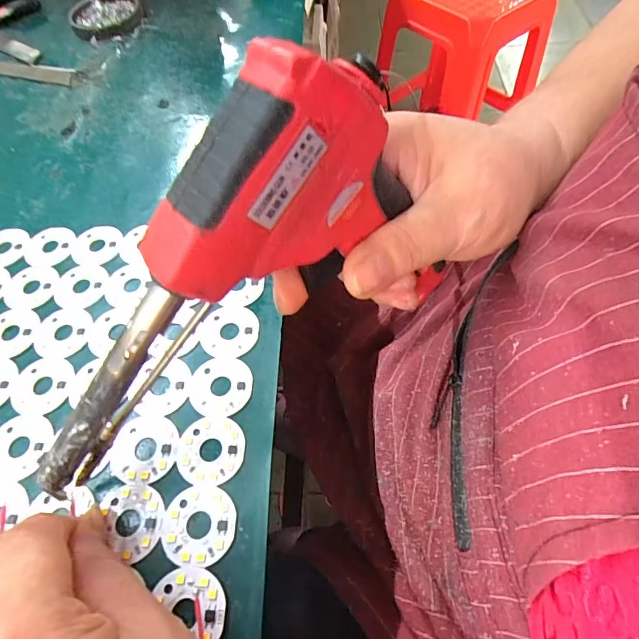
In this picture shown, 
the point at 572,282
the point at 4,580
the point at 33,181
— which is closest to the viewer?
the point at 4,580

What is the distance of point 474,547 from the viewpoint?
19.0cm

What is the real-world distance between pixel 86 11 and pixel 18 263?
0.316 metres

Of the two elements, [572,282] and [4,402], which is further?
[4,402]

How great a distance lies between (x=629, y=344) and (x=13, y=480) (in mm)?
250

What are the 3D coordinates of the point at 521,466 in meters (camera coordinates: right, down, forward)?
(0.076, 0.055, 0.157)

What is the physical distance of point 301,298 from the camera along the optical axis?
182 mm

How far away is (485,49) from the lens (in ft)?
2.931

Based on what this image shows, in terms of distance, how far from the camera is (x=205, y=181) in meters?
0.125

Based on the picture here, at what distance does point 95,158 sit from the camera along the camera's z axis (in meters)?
0.306

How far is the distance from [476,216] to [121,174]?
0.806 ft

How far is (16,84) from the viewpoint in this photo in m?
0.367

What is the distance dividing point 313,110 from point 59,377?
18.5cm

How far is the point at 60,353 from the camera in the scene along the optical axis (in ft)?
0.735

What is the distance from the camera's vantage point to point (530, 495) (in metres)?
0.149

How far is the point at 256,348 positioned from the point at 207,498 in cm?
7.4

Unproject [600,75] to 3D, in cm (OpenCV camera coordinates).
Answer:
(14.1, -12.3, 21.2)

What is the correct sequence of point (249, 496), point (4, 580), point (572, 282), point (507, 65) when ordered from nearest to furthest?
point (4, 580) < point (572, 282) < point (249, 496) < point (507, 65)

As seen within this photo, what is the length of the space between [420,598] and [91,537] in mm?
167

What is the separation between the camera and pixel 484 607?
0.184 m

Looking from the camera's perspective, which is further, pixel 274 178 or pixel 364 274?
pixel 364 274

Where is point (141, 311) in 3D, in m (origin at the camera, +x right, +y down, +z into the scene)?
(-0.061, -0.003, 0.144)

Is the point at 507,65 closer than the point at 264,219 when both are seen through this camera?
No
